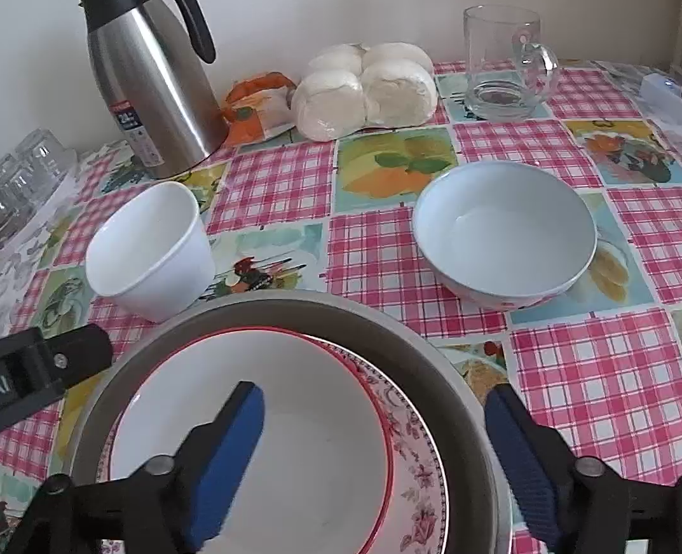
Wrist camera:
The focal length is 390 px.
Check which of point (215, 449) and point (493, 281) is farther from the camera.
Answer:
Point (493, 281)
please estimate depth for point (120, 138)
Answer:
22.9 inches
Need the farther of point (292, 328) and point (384, 194) from the camera.
Answer:
Point (384, 194)
So how far is point (292, 328) from point (384, 194)?
Answer:
6.6 inches
Need depth of point (652, 187) from the camera.
Answer:
10.5 inches
What distance is there between point (215, 449) and point (418, 138)?
Answer:
13.8 inches
What's the depth of point (418, 138) in this frame?
Answer:
14.3 inches
How far is point (652, 187) located from point (120, 138)?
Answer:
30.1 inches
